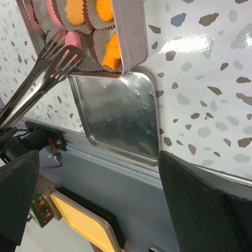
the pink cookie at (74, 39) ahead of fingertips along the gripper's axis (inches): 7.9
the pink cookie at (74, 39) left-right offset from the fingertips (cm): left by 3.5
